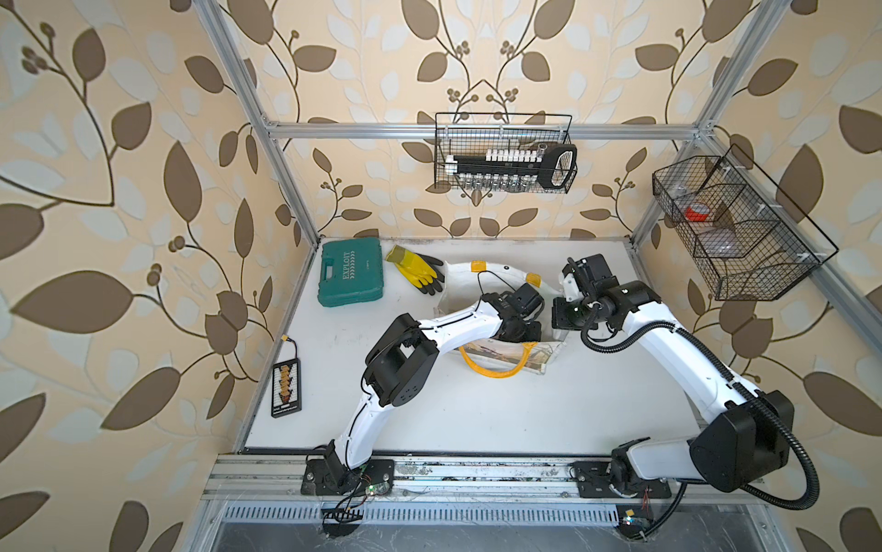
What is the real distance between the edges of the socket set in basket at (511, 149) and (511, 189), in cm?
10.4
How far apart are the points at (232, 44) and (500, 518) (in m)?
1.215
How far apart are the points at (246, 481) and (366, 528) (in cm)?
30.2
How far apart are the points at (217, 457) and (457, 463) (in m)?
0.555
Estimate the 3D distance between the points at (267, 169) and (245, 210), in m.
0.178
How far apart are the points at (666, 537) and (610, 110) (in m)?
0.994
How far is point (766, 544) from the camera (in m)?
0.681
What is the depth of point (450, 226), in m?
1.226
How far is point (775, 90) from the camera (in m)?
0.731
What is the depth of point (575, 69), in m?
0.830
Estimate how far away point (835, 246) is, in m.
0.582
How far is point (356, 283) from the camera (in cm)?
105.0
